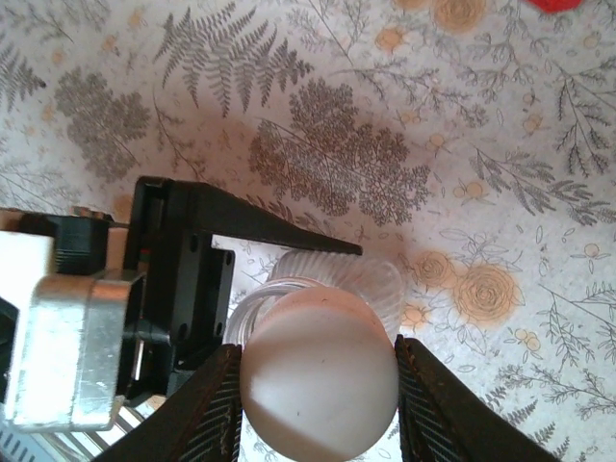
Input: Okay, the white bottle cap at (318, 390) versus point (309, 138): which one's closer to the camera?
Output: white bottle cap at (318, 390)
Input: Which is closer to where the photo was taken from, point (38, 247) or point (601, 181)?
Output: point (38, 247)
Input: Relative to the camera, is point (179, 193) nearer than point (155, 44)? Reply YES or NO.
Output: YES
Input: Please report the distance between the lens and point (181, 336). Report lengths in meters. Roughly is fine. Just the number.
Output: 0.17
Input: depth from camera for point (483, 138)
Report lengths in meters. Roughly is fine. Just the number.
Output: 0.28
